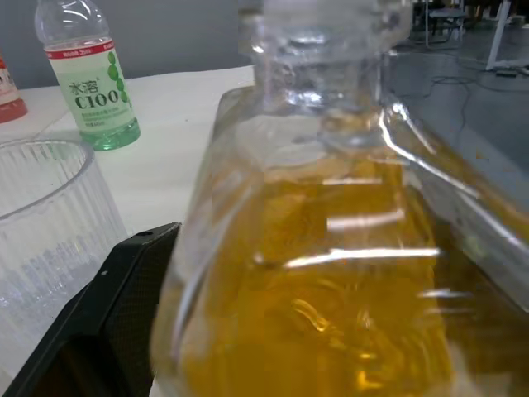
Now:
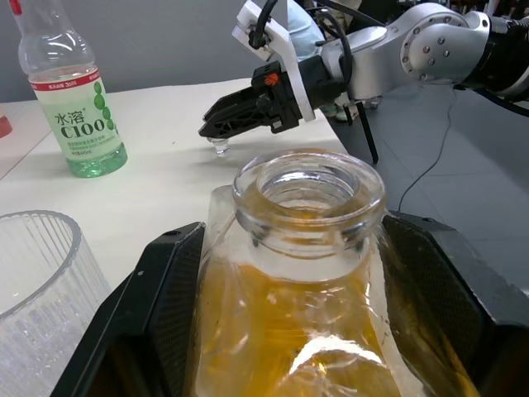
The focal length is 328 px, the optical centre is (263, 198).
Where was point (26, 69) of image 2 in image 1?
[43, 40]
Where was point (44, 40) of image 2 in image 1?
[59, 8]
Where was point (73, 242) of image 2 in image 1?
[85, 161]
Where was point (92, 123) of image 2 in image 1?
[106, 94]
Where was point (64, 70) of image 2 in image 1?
[78, 40]
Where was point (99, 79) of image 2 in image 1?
[113, 50]
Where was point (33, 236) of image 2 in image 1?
[45, 166]
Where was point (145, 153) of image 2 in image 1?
[159, 128]
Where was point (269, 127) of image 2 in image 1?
hidden
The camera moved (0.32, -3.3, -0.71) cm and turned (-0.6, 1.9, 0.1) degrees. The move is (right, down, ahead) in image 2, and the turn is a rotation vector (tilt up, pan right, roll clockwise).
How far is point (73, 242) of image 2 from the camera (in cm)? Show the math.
Match in image 1: (85, 161)
Lens distortion: small
Without the rotation = (85, 161) rotated by (0.6, -1.9, -0.1) degrees = (70, 157)
Parallax in y = 157 - 242 = -85 px
Pixels from centre = 157 - 198 = -41 px
Depth = (focal length * move down - pixels from centre * move ahead) / parallax = (328 * (-3.3) - (-41) * (-0.71)) / (-85) = (-1082.4 - 29.11) / (-85) = -1111.51 / (-85) = 13.1 cm
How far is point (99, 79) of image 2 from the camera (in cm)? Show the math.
Match in image 1: (113, 50)
Lens distortion: small
Without the rotation = (113, 50) rotated by (0.6, -1.9, -0.1) degrees = (99, 44)
Parallax in y = 44 - 79 = -35 px
Pixels from centre = 44 - 198 = -154 px
Depth = (focal length * move down - pixels from centre * move ahead) / parallax = (328 * (-3.3) - (-154) * (-0.71)) / (-35) = (-1082.4 - 109.34) / (-35) = -1191.74 / (-35) = 34.0 cm
